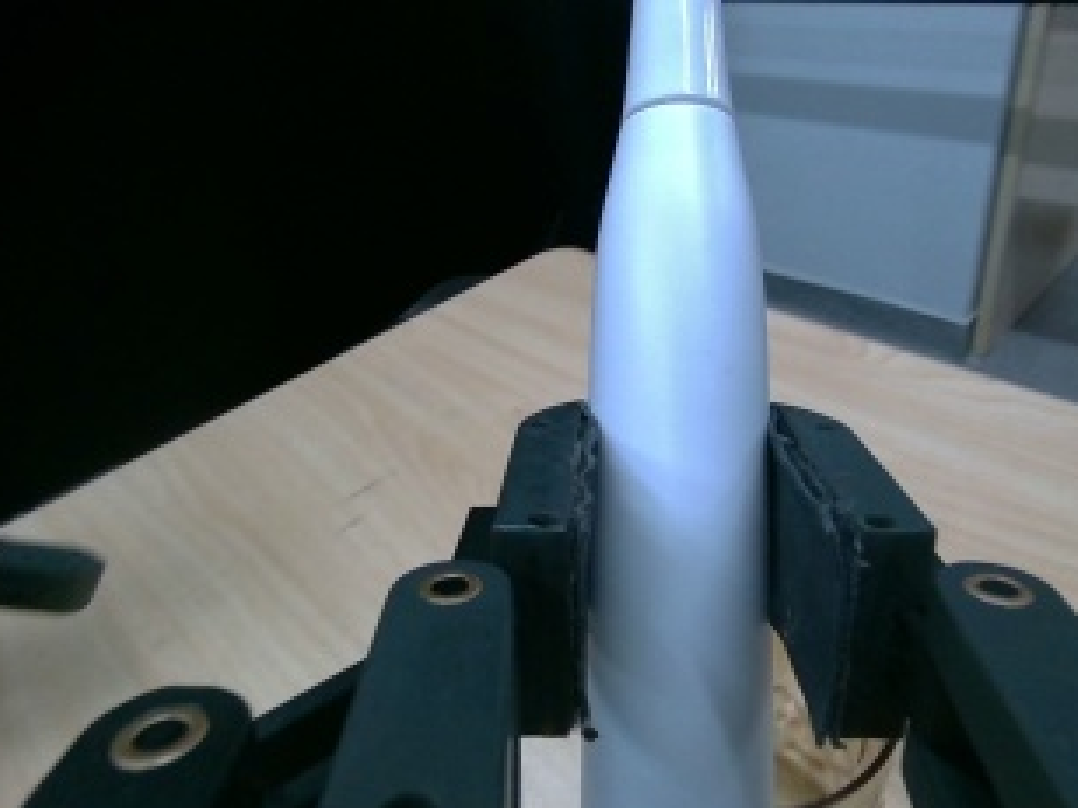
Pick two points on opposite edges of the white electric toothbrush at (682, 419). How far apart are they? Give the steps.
True span ≈ 2.2 cm
Edges: (596, 419), (768, 419)
Span in pixels = 768 − 596 = 172 px
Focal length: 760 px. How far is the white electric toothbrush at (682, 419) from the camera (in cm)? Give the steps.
Depth = focal length × true span / span in pixels = 760 × 2.2 / 172 = 9.7 cm
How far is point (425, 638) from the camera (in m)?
0.064
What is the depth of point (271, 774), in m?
0.063
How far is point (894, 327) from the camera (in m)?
1.494
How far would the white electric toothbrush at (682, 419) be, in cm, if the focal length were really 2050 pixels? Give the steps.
Depth = focal length × true span / span in pixels = 2050 × 2.2 / 172 = 26.2 cm
